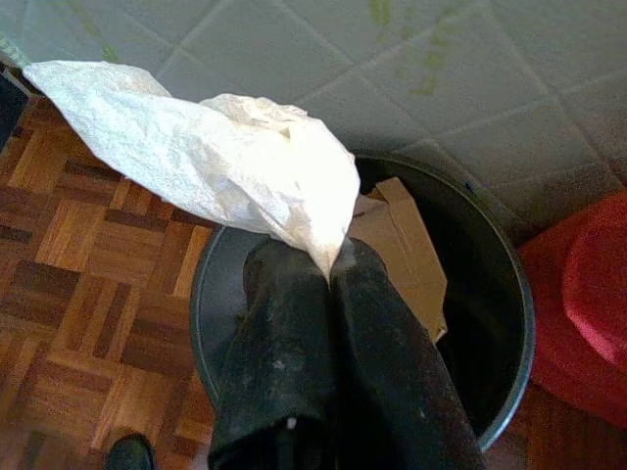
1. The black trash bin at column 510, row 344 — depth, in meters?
Approximately 0.331 m
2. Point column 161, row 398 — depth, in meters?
Approximately 0.618 m
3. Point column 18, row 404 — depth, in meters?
Approximately 0.639 m
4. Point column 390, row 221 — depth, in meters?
Approximately 0.428 m
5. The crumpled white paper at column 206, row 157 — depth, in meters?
Approximately 0.084 m
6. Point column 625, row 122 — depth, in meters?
Approximately 0.293 m
